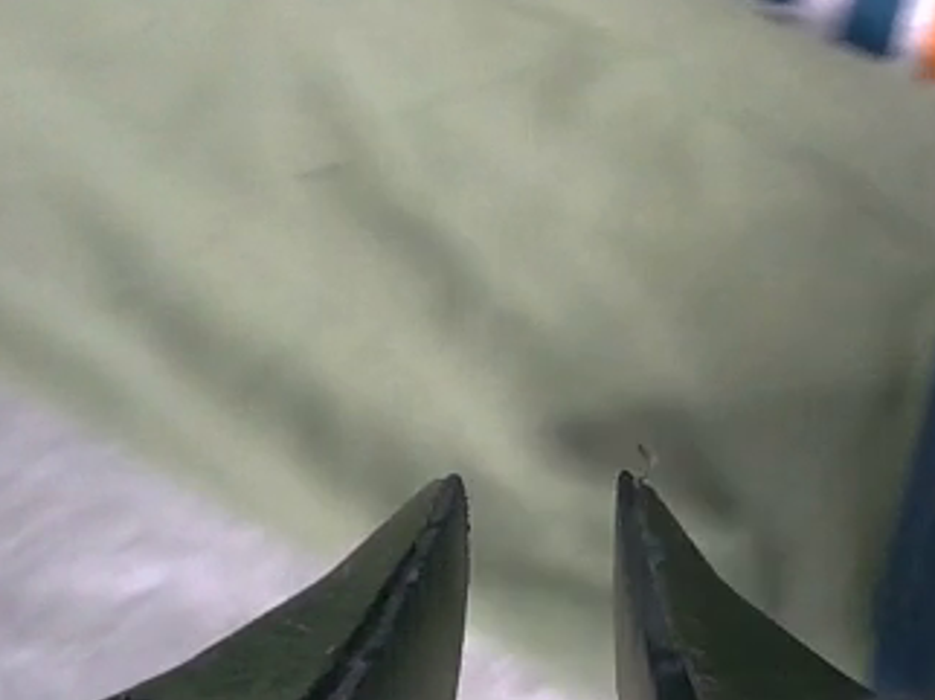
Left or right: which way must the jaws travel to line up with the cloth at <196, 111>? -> Left!
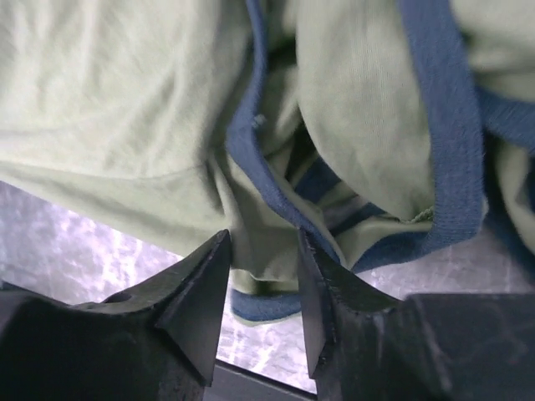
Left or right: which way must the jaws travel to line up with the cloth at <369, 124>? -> Right!
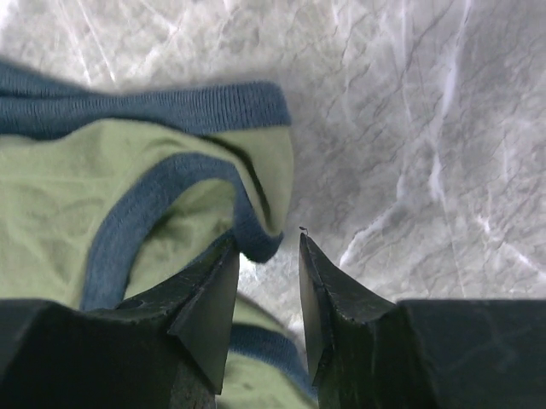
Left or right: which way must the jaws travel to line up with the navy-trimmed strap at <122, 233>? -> Left!
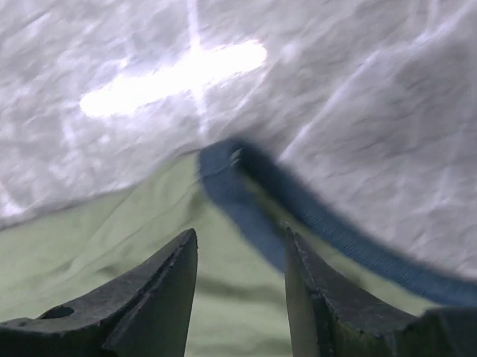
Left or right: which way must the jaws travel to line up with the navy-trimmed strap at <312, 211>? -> Right!
